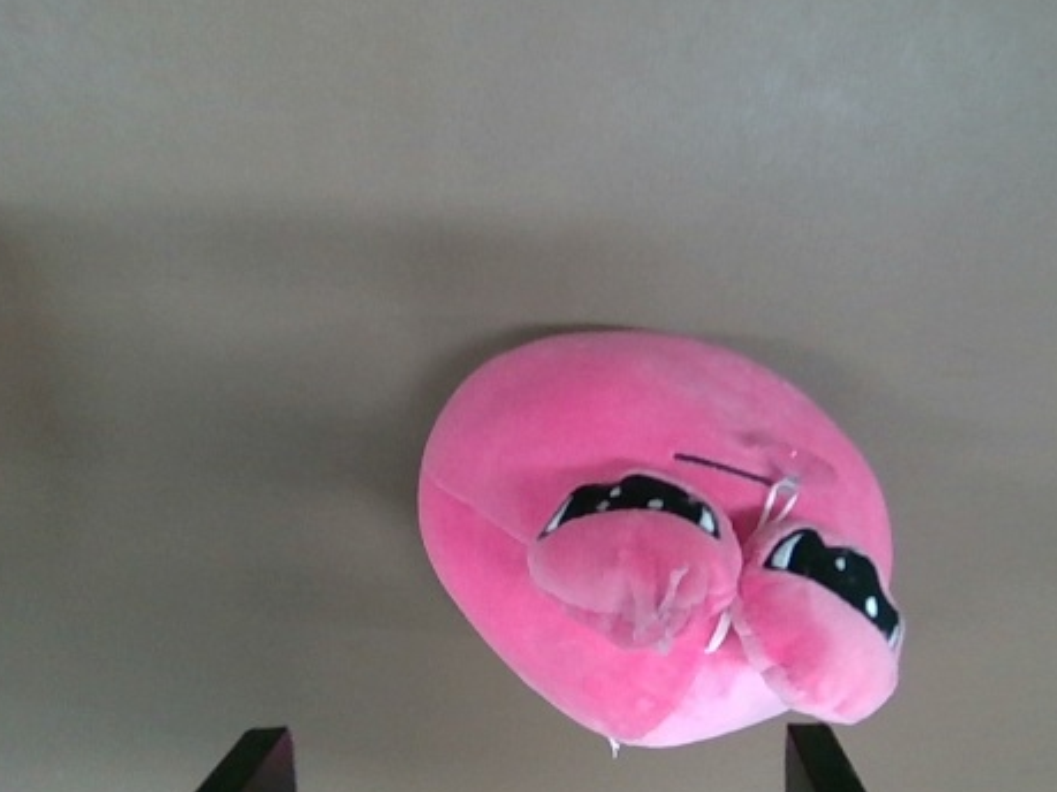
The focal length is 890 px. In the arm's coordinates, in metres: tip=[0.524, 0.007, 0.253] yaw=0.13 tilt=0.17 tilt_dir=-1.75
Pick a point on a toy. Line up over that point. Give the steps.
Toy: pixel (641, 535)
Spot straight below the gripper: (570, 567)
Error right in the picture ≈ 0.018 m
Error up in the picture ≈ 0.010 m
Picture right, in the arm's axes = (cos(yaw), sin(yaw)) = (cos(0.13), sin(0.13)) = (0.992, 0.130)
Picture up, in the arm's axes = (-sin(yaw), cos(yaw)) = (-0.130, 0.992)
Move = error right * picture right + error up * picture up = 0.018 * (0.992, 0.130) + 0.010 * (-0.130, 0.992) = (0.017, 0.012) m
Goal = tip + move = (0.524, 0.007) + (0.017, 0.012) = (0.541, 0.019) m
Distance to move = sqrt(0.017^2 + 0.012^2) = 0.021 m
Lined up to begin with (within 0.02 m)? 0.021 >= 0.02, so no
